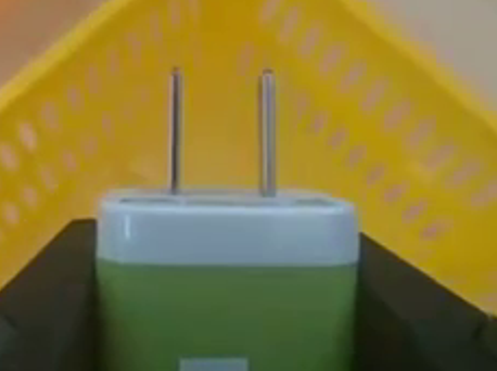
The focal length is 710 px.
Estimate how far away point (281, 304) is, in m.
0.083
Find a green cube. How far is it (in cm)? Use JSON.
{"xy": [222, 339], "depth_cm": 8.3}
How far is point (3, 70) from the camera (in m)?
0.220
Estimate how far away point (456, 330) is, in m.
0.072
